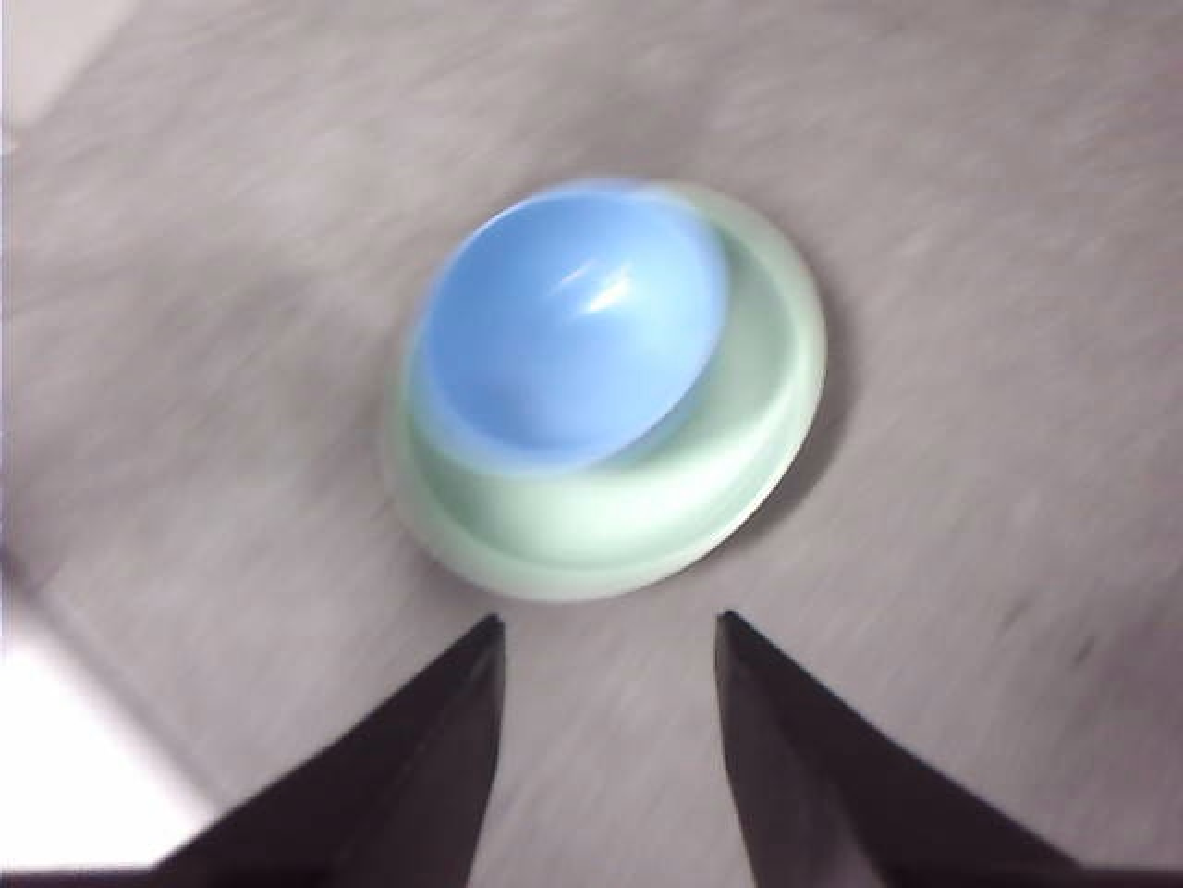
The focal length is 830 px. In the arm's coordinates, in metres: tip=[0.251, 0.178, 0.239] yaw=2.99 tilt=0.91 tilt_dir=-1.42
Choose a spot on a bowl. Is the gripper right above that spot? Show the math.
Bowl: pixel (575, 324)
Where the gripper would land: (817, 784)
Error right in the image ≈ -0.088 m
Error up in the image ≈ 0.207 m
Image right, in the arm's axes = (cos(yaw), sin(yaw)) = (cos(2.99), sin(2.99)) = (-0.989, 0.151)
Image up, in the arm's axes = (-sin(yaw), cos(yaw)) = (-0.151, -0.989)
Move = error right · image right + error up · image up = -0.088 · (-0.989, 0.151) + 0.207 · (-0.151, -0.989) = (0.056, -0.218) m
Goal = tip + move = (0.251, 0.178) + (0.056, -0.218) = (0.307, -0.040) m
Distance to move = √(0.056² + (-0.218)²) = 0.225 m
Lined up (within 0.02 m)? 0.225 ≥ 0.02, so no
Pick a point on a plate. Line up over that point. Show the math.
Plate: pixel (768, 396)
Where the gripper would land: (817, 784)
Error right in the image ≈ -0.001 m
Error up in the image ≈ 0.154 m
Image right, in the arm's axes = (cos(yaw), sin(yaw)) = (cos(2.99), sin(2.99)) = (-0.989, 0.151)
Image up, in the arm's axes = (-sin(yaw), cos(yaw)) = (-0.151, -0.989)
Move = error right · image right + error up · image up = -0.001 · (-0.989, 0.151) + 0.154 · (-0.151, -0.989) = (-0.022, -0.152) m
Goal = tip + move = (0.251, 0.178) + (-0.022, -0.152) = (0.229, 0.026) m
Distance to move = √((-0.022)² + (-0.152)²) = 0.154 m
Lined up already (within 0.02 m)? 0.154 ≥ 0.02, so no
